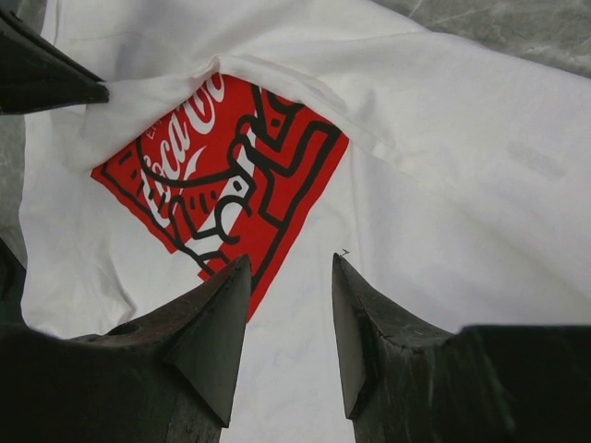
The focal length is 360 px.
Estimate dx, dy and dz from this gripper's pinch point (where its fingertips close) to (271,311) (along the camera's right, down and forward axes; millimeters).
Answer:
(-21, 58, 154)

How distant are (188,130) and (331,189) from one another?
0.497 ft

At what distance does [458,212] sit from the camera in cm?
22.4

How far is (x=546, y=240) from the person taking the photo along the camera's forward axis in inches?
7.11

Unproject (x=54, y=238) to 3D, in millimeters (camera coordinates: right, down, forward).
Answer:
(-325, 24, 470)

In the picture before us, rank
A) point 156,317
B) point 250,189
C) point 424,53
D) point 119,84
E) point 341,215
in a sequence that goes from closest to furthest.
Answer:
point 156,317 < point 424,53 < point 341,215 < point 250,189 < point 119,84

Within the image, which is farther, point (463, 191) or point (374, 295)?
point (463, 191)

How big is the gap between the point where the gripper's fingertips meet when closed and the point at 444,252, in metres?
0.118

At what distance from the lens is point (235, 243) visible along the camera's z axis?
314 mm

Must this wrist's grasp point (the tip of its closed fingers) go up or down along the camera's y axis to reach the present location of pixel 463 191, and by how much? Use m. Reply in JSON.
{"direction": "up", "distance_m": 0.036}

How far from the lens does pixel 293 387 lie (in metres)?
0.300

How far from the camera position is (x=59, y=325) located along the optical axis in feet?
1.578

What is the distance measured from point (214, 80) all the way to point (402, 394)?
0.307 m

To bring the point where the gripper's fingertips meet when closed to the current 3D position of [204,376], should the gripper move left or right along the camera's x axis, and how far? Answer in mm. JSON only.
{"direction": "left", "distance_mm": 17}

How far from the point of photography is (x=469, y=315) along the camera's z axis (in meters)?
0.208

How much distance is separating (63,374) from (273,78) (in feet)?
0.862

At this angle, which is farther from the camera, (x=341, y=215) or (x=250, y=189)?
(x=250, y=189)

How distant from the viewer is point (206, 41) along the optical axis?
30.3 cm

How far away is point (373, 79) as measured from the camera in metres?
0.242

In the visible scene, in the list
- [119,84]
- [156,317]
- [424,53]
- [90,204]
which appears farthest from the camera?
[90,204]

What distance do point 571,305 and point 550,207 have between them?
50 mm

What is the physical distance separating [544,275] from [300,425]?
22.2cm

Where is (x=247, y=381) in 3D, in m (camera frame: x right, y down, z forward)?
(-0.049, 0.145, 0.324)

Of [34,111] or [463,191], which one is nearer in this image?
[463,191]

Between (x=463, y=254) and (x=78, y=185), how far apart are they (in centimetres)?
42.3

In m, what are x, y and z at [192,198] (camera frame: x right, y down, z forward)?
(-0.101, -0.019, 0.333)

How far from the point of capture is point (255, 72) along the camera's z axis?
27.8 centimetres
